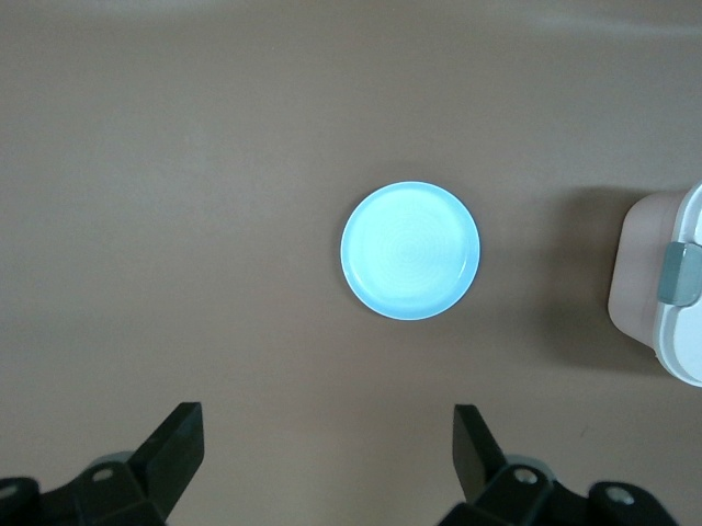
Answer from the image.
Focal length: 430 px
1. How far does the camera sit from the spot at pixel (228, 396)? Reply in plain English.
The camera is separated from the spot at pixel (228, 396) by 24.0 inches.
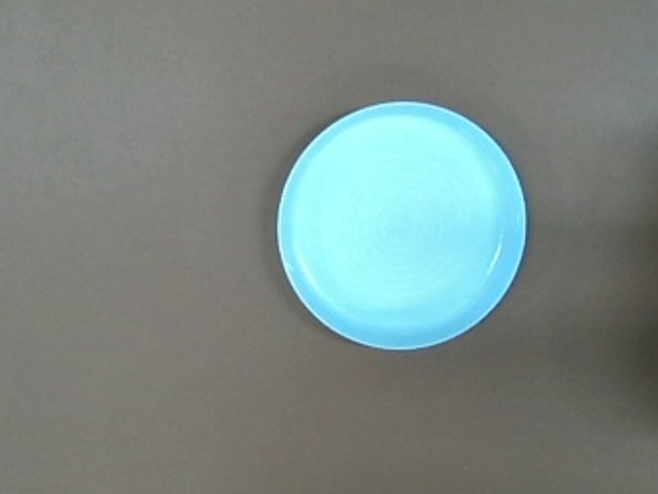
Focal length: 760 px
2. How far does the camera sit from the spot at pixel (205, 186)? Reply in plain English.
The camera is separated from the spot at pixel (205, 186) by 22.7 inches.
